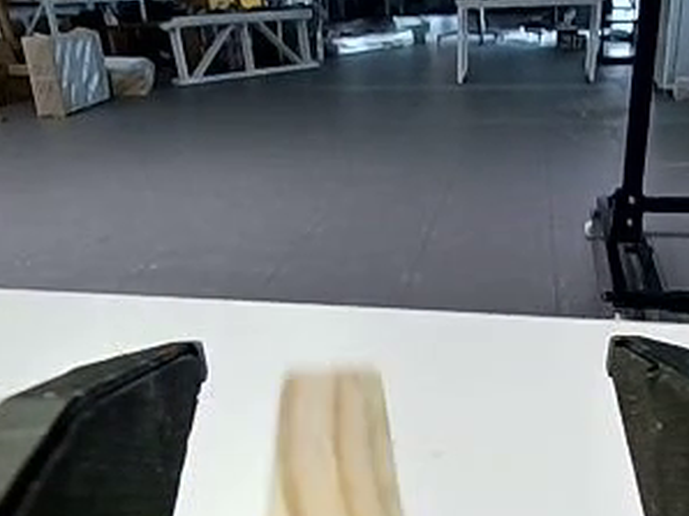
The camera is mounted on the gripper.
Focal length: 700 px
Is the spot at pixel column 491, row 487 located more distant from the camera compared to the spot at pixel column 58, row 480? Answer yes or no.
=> yes
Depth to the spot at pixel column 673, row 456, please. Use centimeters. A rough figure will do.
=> 8cm
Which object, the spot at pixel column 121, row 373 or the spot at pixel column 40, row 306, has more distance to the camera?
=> the spot at pixel column 40, row 306
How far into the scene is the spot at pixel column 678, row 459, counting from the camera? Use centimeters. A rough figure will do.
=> 8cm
